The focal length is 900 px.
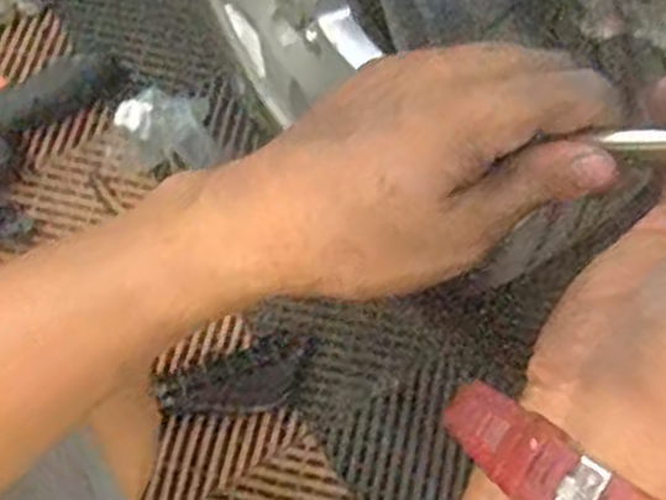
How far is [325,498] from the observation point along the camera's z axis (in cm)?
86.4

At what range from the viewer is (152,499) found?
0.855 meters

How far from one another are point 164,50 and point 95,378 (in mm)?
784

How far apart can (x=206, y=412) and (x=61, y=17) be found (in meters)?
0.492

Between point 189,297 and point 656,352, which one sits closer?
point 656,352

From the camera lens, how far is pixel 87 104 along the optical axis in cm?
96.8

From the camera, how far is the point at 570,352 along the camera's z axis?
0.273m

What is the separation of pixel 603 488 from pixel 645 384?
0.097 feet

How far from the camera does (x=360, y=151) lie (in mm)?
312

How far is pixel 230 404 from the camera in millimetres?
889

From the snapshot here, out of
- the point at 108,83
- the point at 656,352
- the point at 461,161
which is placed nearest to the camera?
the point at 656,352

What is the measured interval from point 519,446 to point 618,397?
3.1cm

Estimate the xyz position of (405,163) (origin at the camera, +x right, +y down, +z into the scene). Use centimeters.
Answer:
(2.5, -2.9, 30.5)

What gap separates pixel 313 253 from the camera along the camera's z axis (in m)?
0.311

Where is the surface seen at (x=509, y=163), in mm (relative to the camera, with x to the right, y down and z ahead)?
(63, -31, 322)

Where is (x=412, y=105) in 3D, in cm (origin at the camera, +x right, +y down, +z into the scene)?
(2.7, -5.0, 31.1)

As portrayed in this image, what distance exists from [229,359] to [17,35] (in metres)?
0.455

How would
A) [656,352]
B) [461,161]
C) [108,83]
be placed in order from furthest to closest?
[108,83], [461,161], [656,352]

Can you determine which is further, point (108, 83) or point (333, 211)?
point (108, 83)

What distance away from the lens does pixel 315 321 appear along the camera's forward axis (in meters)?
0.922

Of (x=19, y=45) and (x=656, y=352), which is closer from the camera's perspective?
(x=656, y=352)

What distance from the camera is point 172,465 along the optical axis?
868mm

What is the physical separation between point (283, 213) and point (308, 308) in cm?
61.4
